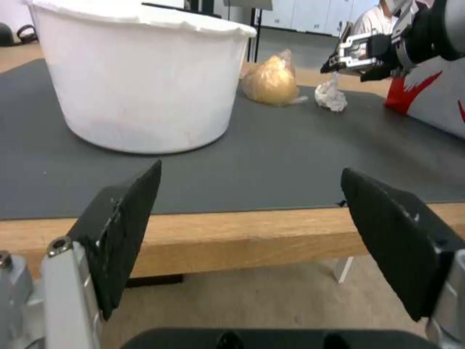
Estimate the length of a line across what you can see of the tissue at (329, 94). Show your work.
Actual size ≈ 4.8 cm
Opposite edges: (315, 99), (341, 91)
Apparent size = sqrt((341 - 315)^2 + (99 - 91)^2) = 27 px
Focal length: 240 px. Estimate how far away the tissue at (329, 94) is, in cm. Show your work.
Distance from the camera = focal length * actual size / apparent size = 240 * 4.8 / 27 = 42.7 cm
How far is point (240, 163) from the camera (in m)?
0.237
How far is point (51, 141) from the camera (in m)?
0.220
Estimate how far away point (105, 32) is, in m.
0.167
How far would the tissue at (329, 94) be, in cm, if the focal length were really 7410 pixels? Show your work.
Distance from the camera = focal length * actual size / apparent size = 7410 * 4.8 / 27 = 1317.3 cm
